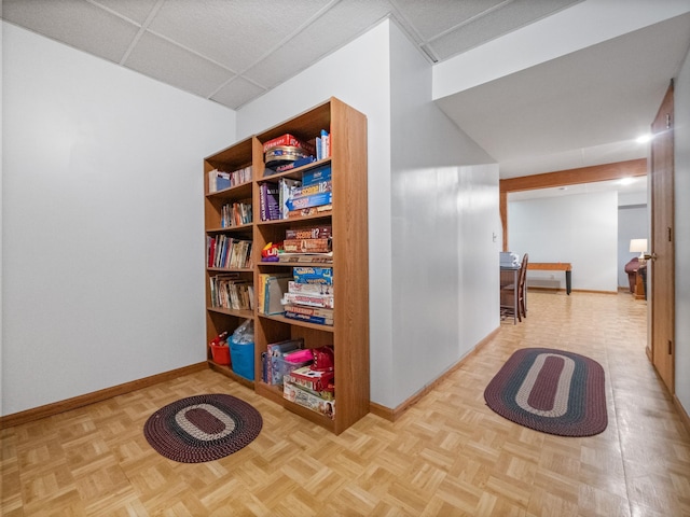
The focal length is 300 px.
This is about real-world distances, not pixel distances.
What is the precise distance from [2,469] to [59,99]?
2179mm

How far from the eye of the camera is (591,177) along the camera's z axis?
17.6 ft

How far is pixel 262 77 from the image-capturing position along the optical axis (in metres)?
2.48

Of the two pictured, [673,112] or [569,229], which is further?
[569,229]

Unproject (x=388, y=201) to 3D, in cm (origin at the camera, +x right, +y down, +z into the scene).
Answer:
(27, -35, 186)

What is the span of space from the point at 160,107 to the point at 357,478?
298cm

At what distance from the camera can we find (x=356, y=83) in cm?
203

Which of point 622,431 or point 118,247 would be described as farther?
point 118,247

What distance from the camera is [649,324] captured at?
111 inches

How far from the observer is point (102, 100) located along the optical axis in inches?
87.5

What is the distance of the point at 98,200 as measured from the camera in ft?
7.19

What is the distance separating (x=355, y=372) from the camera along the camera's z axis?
1.83 m

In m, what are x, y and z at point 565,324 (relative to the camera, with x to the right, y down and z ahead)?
(3.01, 0.90, 4.14)

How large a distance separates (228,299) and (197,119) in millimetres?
1661

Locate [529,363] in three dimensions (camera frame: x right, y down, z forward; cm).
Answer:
(167, 95, 274)

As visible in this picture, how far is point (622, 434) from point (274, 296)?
220cm

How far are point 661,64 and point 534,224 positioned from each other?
691 centimetres

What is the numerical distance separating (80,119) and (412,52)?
2.35 m

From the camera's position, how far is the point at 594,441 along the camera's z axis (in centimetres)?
162

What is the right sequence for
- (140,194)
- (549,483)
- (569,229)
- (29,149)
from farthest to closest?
1. (569,229)
2. (140,194)
3. (29,149)
4. (549,483)

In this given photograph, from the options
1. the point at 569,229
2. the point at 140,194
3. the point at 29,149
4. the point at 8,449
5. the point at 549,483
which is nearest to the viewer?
the point at 549,483

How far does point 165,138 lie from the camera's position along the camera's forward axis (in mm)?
2545

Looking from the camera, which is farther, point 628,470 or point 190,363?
point 190,363
